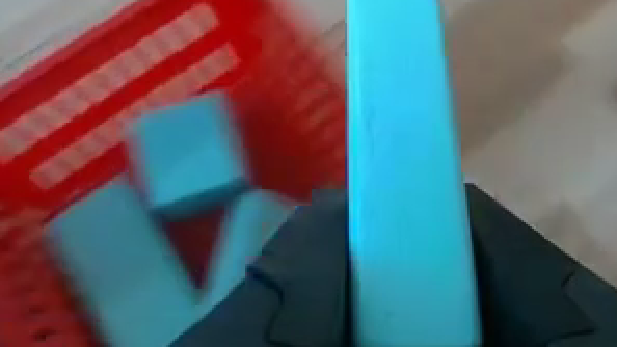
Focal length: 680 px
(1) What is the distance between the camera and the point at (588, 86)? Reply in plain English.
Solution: Its depth is about 0.241 meters.
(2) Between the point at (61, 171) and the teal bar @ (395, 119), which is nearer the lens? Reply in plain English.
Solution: Going with the teal bar @ (395, 119).
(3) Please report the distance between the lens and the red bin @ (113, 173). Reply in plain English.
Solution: Somewhere near 0.227 meters.
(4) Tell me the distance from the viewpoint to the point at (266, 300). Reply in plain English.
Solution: Depth: 0.070 meters.
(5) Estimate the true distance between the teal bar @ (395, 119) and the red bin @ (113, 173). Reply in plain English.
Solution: Estimated: 0.154 meters.
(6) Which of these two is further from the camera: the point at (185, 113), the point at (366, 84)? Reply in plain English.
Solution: My answer is the point at (185, 113).
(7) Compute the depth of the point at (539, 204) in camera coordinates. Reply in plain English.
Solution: Its depth is about 0.234 meters.
